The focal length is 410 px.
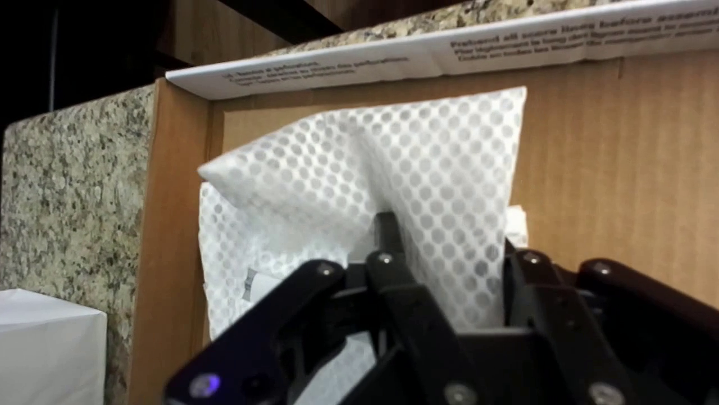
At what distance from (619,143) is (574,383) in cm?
12.8

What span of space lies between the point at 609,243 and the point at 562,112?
0.06 meters

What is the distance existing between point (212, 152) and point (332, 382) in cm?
17.0

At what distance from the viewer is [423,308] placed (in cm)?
9.6

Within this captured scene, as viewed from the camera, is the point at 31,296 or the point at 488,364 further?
the point at 31,296

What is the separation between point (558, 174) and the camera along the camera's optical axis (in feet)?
0.58

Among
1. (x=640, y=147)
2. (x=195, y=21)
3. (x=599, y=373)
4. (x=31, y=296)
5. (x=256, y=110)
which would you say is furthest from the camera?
(x=195, y=21)

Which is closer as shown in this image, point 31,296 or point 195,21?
point 31,296

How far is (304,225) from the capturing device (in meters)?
0.17

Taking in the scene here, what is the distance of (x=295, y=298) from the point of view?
0.11 m

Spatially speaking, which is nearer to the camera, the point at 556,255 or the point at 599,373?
the point at 599,373

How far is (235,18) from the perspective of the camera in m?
1.48

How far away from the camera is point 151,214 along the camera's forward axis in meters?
0.24

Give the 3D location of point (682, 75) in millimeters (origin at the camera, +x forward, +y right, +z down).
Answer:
(157, 122, -49)

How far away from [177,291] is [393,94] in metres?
0.18

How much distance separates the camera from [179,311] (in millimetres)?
262

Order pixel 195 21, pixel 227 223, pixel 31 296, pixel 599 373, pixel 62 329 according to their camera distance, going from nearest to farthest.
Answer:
1. pixel 599 373
2. pixel 227 223
3. pixel 62 329
4. pixel 31 296
5. pixel 195 21

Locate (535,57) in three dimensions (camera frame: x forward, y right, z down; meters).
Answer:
(0.169, 0.071, -0.060)

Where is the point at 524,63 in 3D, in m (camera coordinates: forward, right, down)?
(0.176, 0.069, -0.060)

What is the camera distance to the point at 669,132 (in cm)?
15.9

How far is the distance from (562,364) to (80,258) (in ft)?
1.26

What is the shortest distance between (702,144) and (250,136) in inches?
8.81

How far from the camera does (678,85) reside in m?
0.16
